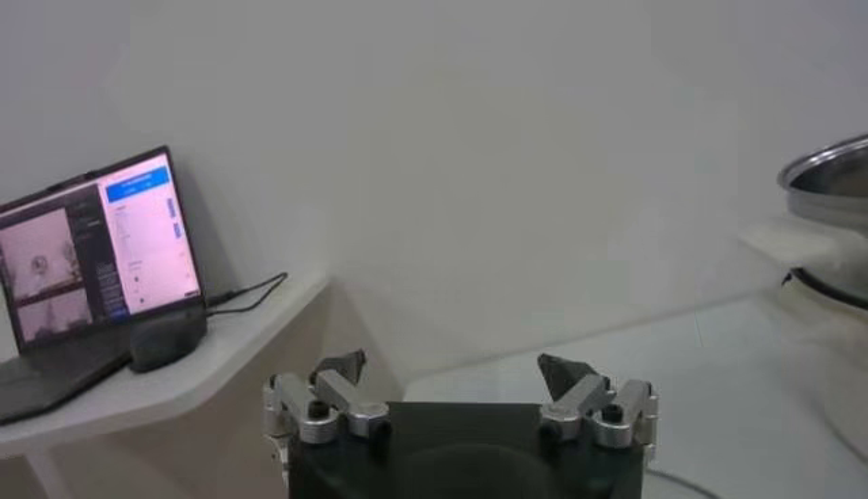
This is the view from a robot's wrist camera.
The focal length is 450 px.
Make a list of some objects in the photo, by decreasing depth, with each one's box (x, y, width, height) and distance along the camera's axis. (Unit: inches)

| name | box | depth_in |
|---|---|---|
| black laptop | [0, 146, 203, 277] | 27.0 |
| black computer mouse | [130, 306, 76, 67] | 18.1 |
| black cable | [791, 268, 77, 43] | 13.4 |

